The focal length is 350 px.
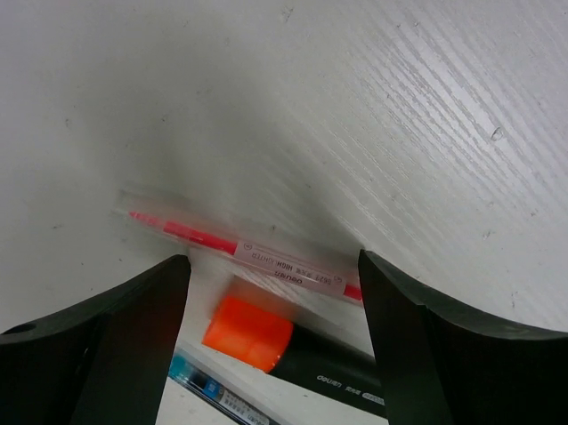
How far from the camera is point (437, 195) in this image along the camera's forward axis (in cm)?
14.0

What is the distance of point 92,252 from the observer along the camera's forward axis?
153 millimetres

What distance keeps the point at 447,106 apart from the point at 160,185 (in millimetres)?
114

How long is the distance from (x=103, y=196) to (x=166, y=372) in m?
0.074

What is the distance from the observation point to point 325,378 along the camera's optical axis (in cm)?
15.5

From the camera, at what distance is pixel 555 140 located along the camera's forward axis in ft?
0.431

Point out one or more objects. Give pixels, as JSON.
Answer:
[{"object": "clear red-inked pen", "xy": [240, 252]}]

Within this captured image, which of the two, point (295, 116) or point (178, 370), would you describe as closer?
point (295, 116)

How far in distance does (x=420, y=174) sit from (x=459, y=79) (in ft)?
0.119

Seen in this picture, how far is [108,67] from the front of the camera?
127 millimetres

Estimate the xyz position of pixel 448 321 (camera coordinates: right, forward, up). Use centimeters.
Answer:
(3.5, 7.4, -2.3)

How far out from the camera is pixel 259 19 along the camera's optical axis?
120mm

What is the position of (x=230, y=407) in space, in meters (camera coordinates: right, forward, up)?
(-0.027, 0.173, -0.097)

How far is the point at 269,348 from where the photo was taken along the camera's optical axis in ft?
0.490

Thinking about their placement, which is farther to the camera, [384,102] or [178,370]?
[178,370]

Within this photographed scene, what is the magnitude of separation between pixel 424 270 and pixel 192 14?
13.5cm

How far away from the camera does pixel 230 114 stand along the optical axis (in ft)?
0.431
